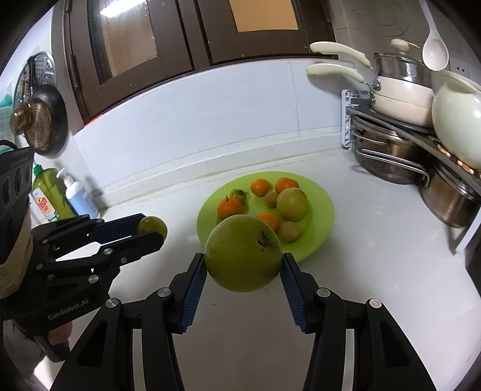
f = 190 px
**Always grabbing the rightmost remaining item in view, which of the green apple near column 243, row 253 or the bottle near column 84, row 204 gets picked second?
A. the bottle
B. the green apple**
A

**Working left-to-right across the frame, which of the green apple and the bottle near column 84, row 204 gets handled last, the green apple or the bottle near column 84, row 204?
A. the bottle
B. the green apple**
B

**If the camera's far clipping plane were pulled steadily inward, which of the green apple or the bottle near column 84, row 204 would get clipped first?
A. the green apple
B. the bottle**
B

